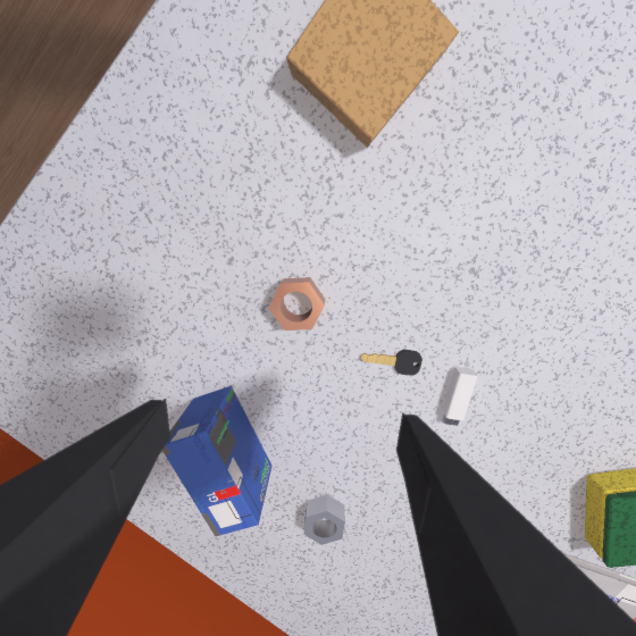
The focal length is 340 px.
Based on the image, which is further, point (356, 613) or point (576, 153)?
point (356, 613)

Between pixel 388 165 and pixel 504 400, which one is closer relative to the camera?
pixel 388 165

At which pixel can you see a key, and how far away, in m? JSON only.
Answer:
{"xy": [398, 360], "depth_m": 0.248}

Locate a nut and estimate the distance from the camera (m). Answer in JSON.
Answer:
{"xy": [293, 318], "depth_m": 0.233}

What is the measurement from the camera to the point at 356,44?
172 millimetres

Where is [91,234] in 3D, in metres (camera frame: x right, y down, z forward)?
(-0.153, -0.056, 0.231)

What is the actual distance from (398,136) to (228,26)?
0.372 feet

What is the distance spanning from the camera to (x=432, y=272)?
0.757 feet

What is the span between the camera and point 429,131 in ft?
0.673

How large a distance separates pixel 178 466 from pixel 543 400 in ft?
0.858

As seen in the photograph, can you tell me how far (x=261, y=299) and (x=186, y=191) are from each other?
0.084 meters

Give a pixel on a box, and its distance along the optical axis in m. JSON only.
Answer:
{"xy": [220, 461], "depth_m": 0.215}

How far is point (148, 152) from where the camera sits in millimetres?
214

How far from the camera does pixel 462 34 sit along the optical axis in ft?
0.623

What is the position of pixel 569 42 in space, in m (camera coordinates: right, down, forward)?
(0.139, -0.152, 0.189)

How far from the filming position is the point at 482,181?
0.697 ft

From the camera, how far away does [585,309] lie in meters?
0.235

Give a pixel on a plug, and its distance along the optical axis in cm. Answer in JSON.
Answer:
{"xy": [459, 395], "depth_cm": 24.5}

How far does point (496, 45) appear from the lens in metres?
0.191

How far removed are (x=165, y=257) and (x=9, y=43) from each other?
1091 millimetres

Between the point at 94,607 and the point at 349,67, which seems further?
the point at 94,607
